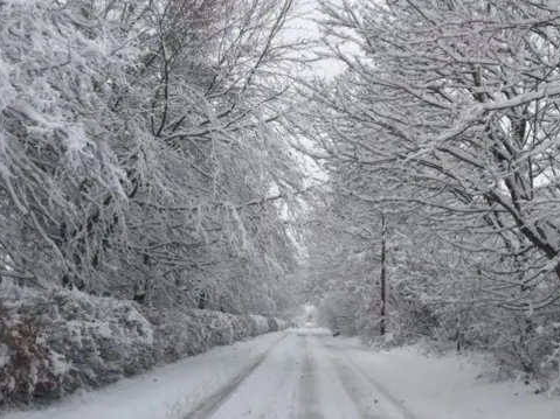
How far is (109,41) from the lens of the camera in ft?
23.9

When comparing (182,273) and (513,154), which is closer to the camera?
(513,154)

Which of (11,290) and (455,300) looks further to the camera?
(455,300)

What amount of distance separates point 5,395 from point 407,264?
20.6 metres

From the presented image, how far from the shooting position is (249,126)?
40.0 ft

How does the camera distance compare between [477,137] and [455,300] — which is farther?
[455,300]

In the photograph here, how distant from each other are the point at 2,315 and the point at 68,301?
2.08 metres

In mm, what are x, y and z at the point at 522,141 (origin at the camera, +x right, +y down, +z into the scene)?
(3910, -1097, 9022)

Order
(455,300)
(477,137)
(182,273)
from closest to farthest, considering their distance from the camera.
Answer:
(477,137)
(455,300)
(182,273)

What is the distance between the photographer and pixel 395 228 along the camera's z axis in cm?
1083

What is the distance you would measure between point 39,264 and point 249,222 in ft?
14.2

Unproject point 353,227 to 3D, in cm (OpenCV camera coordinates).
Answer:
(193, 46, 1449)

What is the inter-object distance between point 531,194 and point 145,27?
8.64 meters

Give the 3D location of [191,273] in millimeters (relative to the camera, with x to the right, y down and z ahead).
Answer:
(-2508, 1813, 15350)

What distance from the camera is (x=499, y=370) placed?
11732 mm

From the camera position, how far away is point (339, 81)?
28.4 feet

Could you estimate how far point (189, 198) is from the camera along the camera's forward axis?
38.5 feet

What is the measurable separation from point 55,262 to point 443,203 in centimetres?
732

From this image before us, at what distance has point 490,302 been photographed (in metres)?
10.1

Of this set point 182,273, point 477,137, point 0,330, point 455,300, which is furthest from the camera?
point 182,273

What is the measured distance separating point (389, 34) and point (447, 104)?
1.75 metres

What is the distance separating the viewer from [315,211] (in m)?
12.1

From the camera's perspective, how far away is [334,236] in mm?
12921
